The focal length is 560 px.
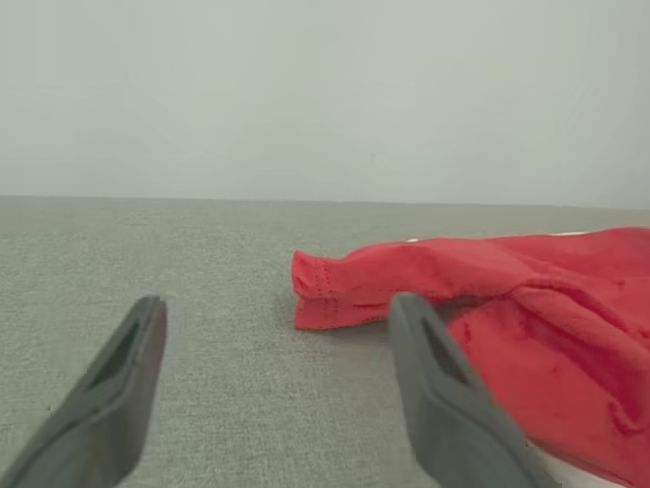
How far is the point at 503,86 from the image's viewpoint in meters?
0.668

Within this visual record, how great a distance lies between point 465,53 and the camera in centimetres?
64.1

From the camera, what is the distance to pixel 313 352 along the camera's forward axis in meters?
0.277

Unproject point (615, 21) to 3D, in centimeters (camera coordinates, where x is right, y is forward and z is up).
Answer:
(32.6, 66.8, 25.0)

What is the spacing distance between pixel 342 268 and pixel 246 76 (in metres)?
0.383

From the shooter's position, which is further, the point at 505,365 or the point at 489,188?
the point at 489,188

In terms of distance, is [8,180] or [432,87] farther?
[432,87]

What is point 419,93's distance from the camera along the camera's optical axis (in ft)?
2.124

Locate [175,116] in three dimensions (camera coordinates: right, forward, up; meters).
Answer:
(-0.159, 0.588, 0.136)

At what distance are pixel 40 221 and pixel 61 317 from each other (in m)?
0.128

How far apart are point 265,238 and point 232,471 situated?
0.203 metres

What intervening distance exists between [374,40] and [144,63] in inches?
9.49

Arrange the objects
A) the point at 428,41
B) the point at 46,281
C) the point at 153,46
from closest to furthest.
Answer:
the point at 46,281, the point at 153,46, the point at 428,41

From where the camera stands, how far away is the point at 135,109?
575mm

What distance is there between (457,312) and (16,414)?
206 millimetres

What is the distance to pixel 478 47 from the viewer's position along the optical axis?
2.102ft

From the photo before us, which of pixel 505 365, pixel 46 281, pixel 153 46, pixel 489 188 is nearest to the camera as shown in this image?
pixel 505 365

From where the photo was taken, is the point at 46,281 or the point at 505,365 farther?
the point at 46,281

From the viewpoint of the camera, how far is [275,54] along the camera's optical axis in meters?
0.590

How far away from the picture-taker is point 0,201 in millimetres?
399

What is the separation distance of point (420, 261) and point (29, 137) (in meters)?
0.474

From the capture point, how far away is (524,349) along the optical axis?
0.809ft

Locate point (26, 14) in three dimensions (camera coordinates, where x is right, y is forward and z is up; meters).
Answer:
(-0.282, 0.515, 0.219)
